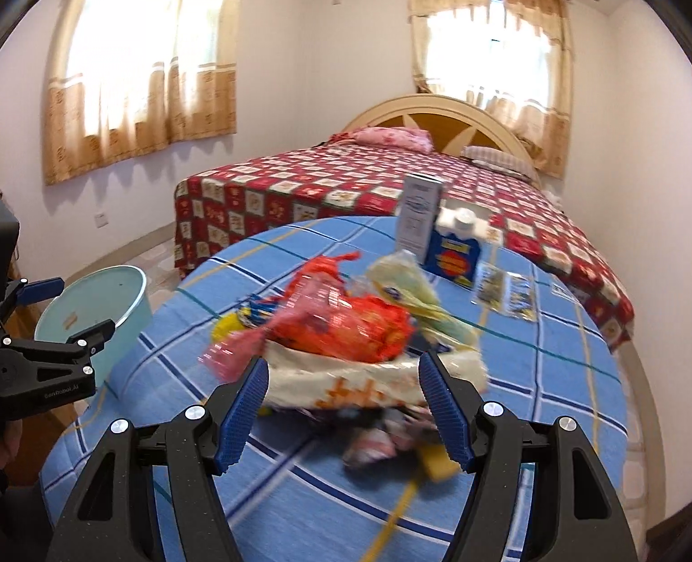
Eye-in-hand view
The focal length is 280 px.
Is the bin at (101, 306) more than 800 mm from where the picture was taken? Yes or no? No
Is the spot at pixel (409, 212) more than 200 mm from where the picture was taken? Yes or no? Yes
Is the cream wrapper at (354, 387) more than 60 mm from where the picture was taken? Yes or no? Yes
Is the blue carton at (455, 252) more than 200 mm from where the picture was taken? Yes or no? Yes
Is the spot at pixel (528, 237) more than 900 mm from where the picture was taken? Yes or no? No
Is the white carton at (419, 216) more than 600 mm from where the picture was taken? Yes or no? No
